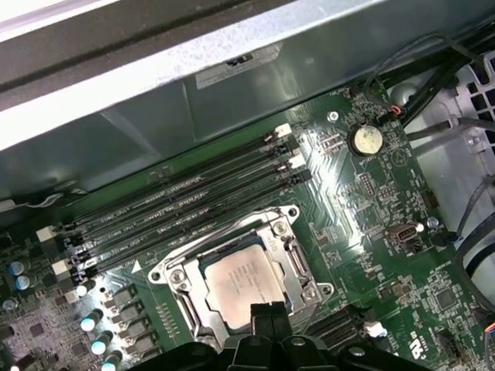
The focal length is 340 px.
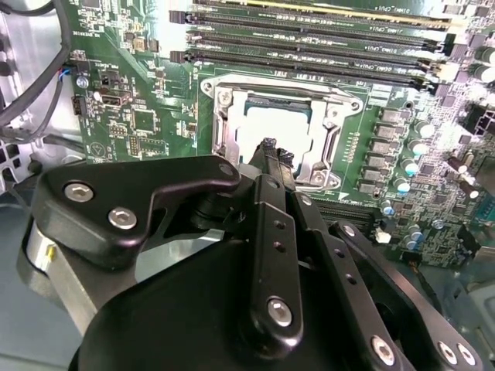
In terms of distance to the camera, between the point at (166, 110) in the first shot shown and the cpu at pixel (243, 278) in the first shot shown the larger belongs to the cpu at pixel (243, 278) in the first shot shown.
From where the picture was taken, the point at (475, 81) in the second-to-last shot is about nine inches away.
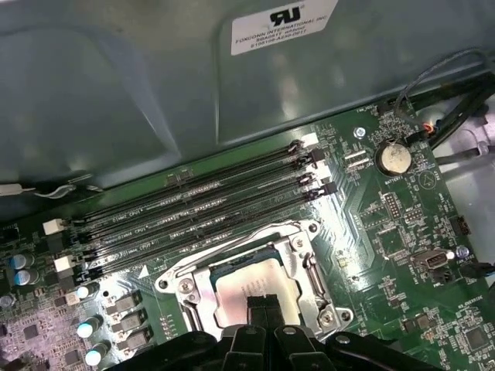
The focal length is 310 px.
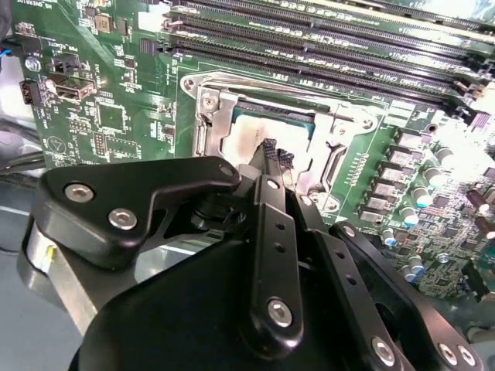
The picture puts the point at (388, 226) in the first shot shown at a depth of nine inches.
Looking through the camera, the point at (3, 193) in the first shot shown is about six inches away.
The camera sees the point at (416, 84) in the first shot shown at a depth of ten inches.
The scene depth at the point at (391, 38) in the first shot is seven inches.
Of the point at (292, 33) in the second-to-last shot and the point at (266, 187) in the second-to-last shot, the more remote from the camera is the point at (266, 187) in the second-to-last shot.
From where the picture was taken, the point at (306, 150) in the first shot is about nine inches away.
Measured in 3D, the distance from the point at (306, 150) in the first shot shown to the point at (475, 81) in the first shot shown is five inches.
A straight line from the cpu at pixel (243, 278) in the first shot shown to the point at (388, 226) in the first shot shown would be four inches long.
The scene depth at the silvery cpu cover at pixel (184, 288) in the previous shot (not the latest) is seven inches.
